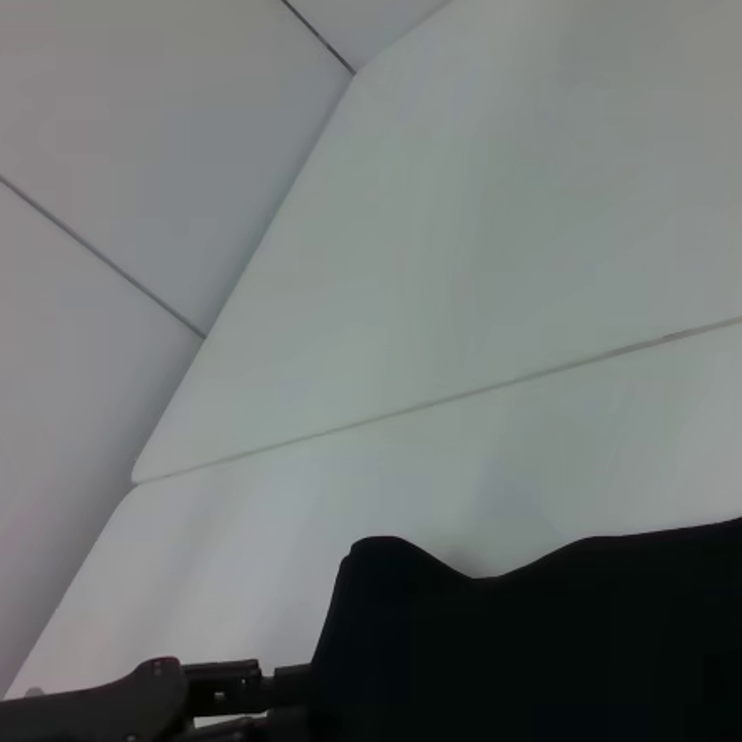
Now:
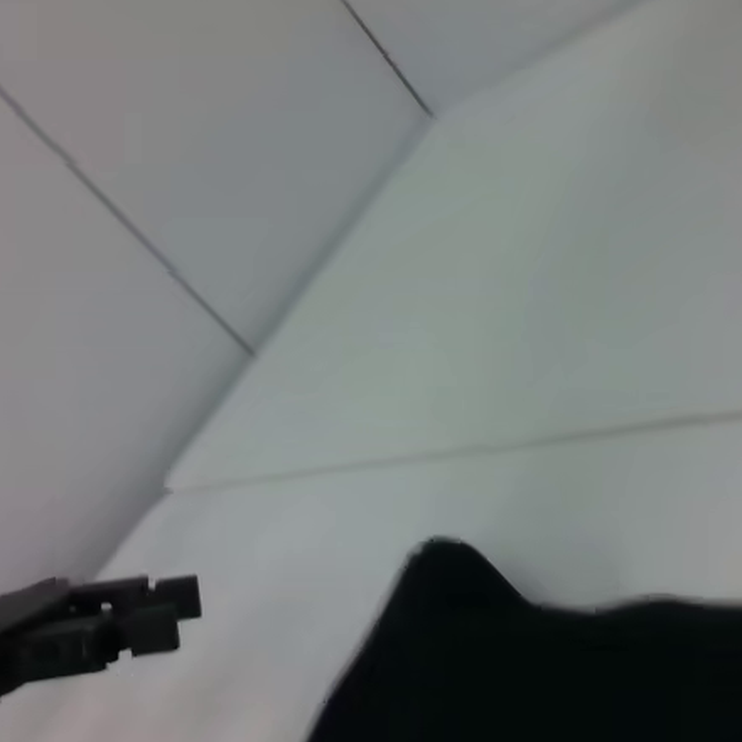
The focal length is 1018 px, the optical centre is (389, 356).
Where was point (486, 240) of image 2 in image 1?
[420, 196]
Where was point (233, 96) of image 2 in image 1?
[150, 78]
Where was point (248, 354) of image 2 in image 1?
[200, 338]
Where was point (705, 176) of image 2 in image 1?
[624, 109]
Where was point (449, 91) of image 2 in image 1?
[369, 48]
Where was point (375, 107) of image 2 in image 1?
[296, 72]
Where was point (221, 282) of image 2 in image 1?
[163, 268]
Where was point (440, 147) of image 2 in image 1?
[367, 106]
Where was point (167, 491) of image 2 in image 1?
[134, 484]
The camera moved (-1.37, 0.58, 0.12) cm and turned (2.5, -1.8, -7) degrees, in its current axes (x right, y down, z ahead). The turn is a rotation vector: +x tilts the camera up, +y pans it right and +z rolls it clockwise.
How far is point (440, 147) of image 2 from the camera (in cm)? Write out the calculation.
In image 1: (367, 106)
Lens distortion: small
Corrected for the turn = (367, 106) rotated by (-2.5, 1.8, 7) degrees = (427, 154)
Parallax in x = 427 - 440 = -13 px
Pixels from centre = 427 - 389 = 38 px
Depth = (focal length * move right - pixels from centre * move ahead) / parallax = (1018 * (-1.37) - 38 * 0.12) / (-13) = (-1394.66 - 4.56) / (-13) = -1399.22 / (-13) = 107.6 cm
